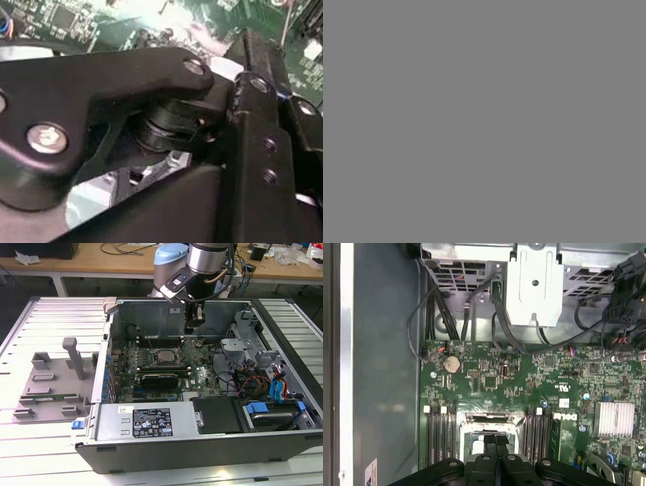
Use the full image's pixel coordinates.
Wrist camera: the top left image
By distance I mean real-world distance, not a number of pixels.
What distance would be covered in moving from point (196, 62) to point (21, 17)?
180mm

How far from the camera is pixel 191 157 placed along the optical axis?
11.6 cm

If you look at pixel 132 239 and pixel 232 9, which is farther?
pixel 232 9

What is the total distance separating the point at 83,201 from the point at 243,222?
165 mm

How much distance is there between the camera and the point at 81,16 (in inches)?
10.22

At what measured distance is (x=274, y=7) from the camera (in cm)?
24.2

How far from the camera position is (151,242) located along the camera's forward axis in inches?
2.68

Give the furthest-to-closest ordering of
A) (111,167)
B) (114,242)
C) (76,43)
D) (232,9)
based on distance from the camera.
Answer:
(76,43)
(232,9)
(111,167)
(114,242)

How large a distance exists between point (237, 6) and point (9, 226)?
20.4cm

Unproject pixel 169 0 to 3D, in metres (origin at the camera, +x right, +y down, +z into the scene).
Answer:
(0.005, -0.070, 0.248)

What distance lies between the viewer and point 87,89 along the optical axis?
8.8 centimetres

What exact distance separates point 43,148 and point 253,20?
0.202 m

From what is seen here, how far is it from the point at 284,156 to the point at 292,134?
2.6 centimetres

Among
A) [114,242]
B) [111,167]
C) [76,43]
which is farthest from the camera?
[76,43]

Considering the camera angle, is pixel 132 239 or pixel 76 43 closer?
pixel 132 239

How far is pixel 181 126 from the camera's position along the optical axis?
0.365ft

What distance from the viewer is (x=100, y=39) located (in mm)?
267

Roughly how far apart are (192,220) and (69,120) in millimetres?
27

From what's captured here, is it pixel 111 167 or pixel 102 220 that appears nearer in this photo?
pixel 102 220

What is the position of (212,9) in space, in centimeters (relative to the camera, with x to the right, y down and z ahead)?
(3.0, -6.5, 24.7)

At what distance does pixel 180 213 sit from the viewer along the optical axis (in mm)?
75

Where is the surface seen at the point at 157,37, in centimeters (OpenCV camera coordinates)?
(-0.2, -5.1, 26.1)

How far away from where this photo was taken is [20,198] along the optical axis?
0.070m
